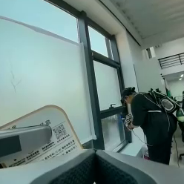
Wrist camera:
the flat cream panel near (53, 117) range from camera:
15.8 centimetres
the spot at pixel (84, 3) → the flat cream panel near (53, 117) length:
175.5 centimetres
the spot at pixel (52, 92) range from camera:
101.7 centimetres
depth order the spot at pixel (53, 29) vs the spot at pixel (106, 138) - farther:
the spot at pixel (106, 138)
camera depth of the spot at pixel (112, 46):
219.5 centimetres
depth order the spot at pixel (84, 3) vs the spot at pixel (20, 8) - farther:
the spot at pixel (84, 3)
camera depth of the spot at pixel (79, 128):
118.7 centimetres
